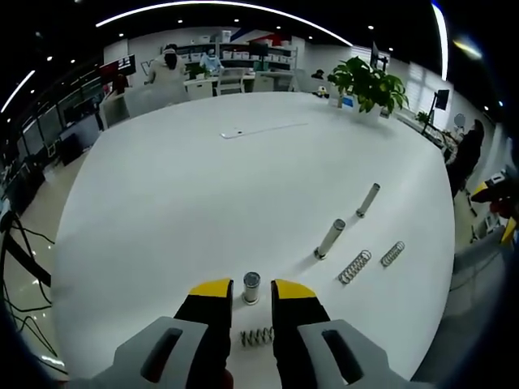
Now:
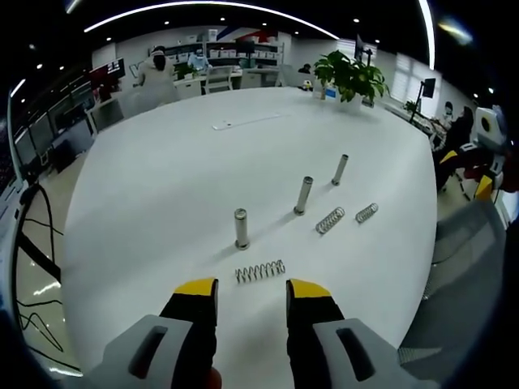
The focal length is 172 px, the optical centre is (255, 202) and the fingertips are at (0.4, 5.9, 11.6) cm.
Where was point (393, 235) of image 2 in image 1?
[415, 277]
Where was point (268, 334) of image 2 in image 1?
out of view
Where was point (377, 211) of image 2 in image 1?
[403, 250]
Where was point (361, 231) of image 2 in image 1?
[385, 275]
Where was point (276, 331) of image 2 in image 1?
out of view
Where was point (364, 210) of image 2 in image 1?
[390, 251]
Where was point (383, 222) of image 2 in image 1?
[407, 262]
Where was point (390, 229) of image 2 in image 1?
[413, 271]
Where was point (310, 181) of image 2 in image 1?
[341, 227]
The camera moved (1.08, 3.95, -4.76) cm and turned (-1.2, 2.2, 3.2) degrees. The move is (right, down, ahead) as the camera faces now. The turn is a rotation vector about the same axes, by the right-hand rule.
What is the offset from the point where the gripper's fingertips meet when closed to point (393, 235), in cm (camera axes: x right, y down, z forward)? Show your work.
In image 1: (415, 277)
Lens distortion: too large to triangulate
Estimated depth ≈ 20.6 cm
Right of the camera ≈ 22.1 cm
Down from the camera ≈ 5.3 cm
From the fingertips = (right, down, depth) - fingertips = (22.1, 5.3, 20.6) - (0.4, 5.9, 11.6) = (21.7, -0.6, 9.0) cm
Between the fingers? no
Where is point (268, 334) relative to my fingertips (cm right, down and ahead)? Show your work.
In image 1: out of view, so can't triangulate
Estimated depth ≈ 12.8 cm
Right of the camera ≈ 1.2 cm
Down from the camera ≈ 12.6 cm
From the fingertips = (right, down, depth) - fingertips = (1.2, 12.6, 12.8) - (0.4, 5.9, 11.6) = (0.8, 6.7, 1.2) cm
Between the fingers? no
